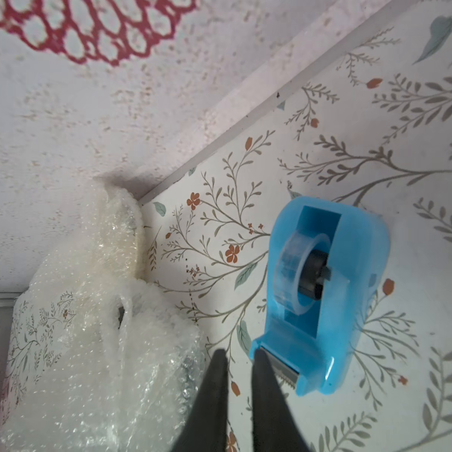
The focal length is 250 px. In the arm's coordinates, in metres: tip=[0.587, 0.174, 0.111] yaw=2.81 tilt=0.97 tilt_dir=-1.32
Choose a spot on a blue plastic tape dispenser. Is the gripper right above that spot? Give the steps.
Blue plastic tape dispenser: at (329, 240)
Going straight down, the gripper lands at: (306, 348)
Error right in the image ≈ 0.019 m
Error up in the image ≈ 0.051 m
Image right, in the arm's axes = (cos(yaw), sin(yaw)) = (cos(2.81), sin(2.81)) = (-0.946, 0.326)
Image up, in the arm's axes = (-sin(yaw), cos(yaw)) = (-0.326, -0.946)
Move = error right * image right + error up * image up = 0.019 * (-0.946, 0.326) + 0.051 * (-0.326, -0.946) = (-0.035, -0.042) m
Goal = tip + move = (0.587, 0.174) + (-0.035, -0.042) = (0.552, 0.132) m
Length of the move = sqrt((-0.035)^2 + (-0.042)^2) = 0.055 m
Lined up (within 0.02 m)? 0.055 >= 0.02, so no
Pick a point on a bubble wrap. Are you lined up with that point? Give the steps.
Bubble wrap: at (113, 399)
Going straight down, the gripper lands at: (306, 348)
Error right in the image ≈ -0.132 m
Error up in the image ≈ -0.040 m
Image right, in the arm's axes = (cos(yaw), sin(yaw)) = (cos(2.81), sin(2.81)) = (-0.946, 0.326)
Image up, in the arm's axes = (-sin(yaw), cos(yaw)) = (-0.326, -0.946)
Move = error right * image right + error up * image up = -0.132 * (-0.946, 0.326) + (-0.040) * (-0.326, -0.946) = (0.138, -0.005) m
Goal = tip + move = (0.587, 0.174) + (0.138, -0.005) = (0.725, 0.169) m
Length of the move = sqrt(0.138^2 + (-0.005)^2) = 0.138 m
Lined up (within 0.02 m)? 0.138 >= 0.02, so no
